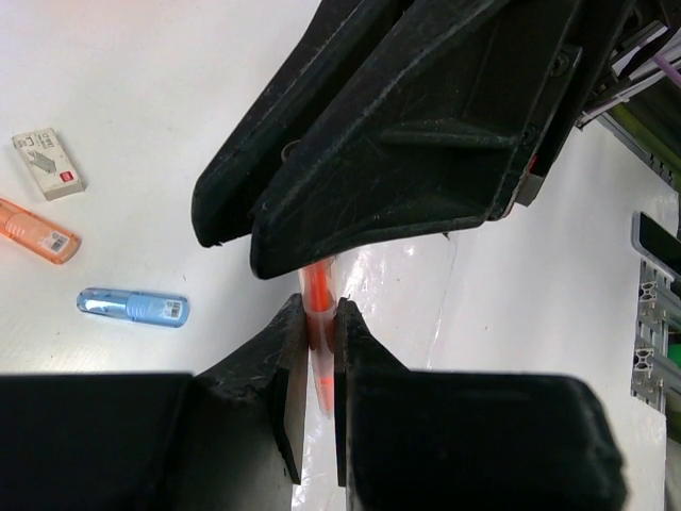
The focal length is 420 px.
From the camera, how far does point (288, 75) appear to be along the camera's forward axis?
3.45 inches

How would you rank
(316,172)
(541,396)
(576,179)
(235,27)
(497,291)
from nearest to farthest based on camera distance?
(541,396) < (316,172) < (235,27) < (497,291) < (576,179)

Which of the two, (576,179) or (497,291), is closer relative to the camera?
(497,291)

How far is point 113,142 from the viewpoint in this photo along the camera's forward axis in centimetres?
38.1

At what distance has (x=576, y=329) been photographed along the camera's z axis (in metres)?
0.596

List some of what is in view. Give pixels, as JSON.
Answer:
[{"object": "thin orange pen", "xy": [317, 320]}]

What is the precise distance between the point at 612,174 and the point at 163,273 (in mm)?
761

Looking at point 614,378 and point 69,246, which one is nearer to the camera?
point 69,246

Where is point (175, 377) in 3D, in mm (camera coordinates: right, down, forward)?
(-14, 10, 34)

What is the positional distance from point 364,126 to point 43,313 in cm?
34.8

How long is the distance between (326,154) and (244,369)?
0.145ft

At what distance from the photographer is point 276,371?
81 mm

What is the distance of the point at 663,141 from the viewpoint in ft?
8.912

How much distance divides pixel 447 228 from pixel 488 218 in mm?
15

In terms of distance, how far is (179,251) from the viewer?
383mm

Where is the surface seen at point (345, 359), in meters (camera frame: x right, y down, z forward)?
(0.001, 0.021, 0.088)

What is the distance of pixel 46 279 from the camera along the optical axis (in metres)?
0.332

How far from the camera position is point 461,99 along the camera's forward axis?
108mm
